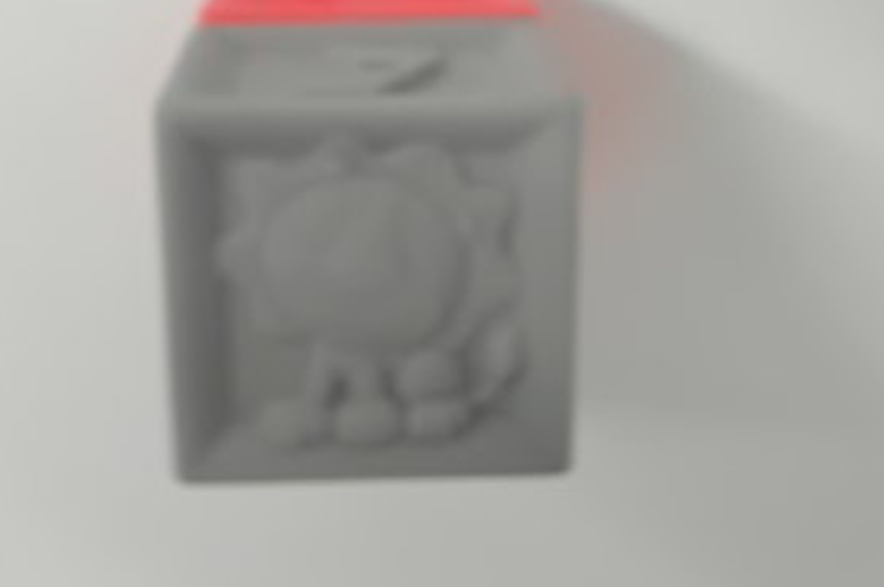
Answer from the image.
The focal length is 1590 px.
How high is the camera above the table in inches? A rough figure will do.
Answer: approximately 12 inches
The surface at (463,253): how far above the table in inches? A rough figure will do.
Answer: approximately 4 inches
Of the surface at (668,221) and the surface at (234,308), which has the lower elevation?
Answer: the surface at (668,221)
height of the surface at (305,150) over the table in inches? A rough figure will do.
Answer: approximately 4 inches
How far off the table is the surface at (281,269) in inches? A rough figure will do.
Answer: approximately 4 inches
